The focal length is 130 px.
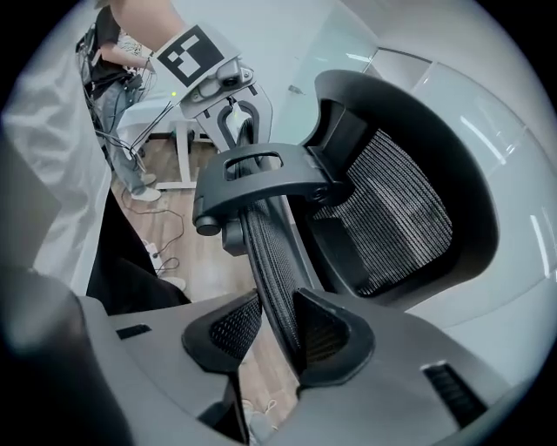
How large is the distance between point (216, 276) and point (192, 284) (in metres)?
0.15

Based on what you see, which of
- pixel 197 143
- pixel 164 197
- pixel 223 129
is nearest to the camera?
pixel 223 129

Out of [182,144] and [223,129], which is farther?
[182,144]

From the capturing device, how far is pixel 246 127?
0.17 meters

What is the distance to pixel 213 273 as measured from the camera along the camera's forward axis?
749 mm

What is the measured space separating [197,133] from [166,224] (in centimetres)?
120.5

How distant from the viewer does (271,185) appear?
11.0 cm

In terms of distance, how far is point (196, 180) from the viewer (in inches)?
41.79

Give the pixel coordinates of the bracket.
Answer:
(265, 178)

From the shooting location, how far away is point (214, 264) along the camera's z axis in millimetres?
778

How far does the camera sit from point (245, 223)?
109 millimetres

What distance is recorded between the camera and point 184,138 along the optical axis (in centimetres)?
63.7

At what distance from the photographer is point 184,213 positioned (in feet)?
2.81

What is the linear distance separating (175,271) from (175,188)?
686 mm

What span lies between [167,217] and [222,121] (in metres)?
0.98

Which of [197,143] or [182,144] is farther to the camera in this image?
[197,143]

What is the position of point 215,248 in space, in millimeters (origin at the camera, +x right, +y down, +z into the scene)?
(-430, 177, 831)

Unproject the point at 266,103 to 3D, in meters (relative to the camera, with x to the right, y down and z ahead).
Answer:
(-0.016, -0.154, 0.135)

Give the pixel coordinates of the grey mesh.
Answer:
(401, 209)
